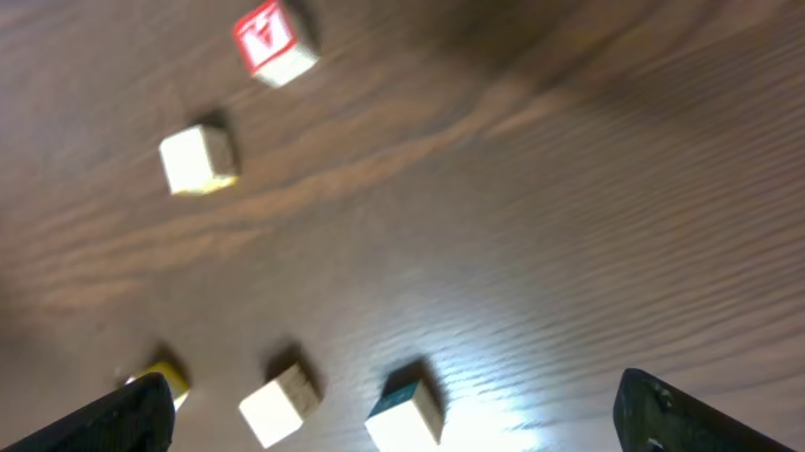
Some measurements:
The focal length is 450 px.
Q1. Should someone behind the camera, looking the same way, grab the red-faced cube at (270, 33) with their right or left hand if they want to reach across their body? Answer in JSON.
A1. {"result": "right"}

Q2. With the camera turning rightward, would whatever is at the centre of the current view leave the shot later or earlier than the block at (280, 405)? Answer in JSON.
A2. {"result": "later"}

Q3. If one arm comes in from the left edge of the photo and another from the right, which arm is farther from the block at (280, 405), right or left? Answer in JSON.
A3. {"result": "right"}

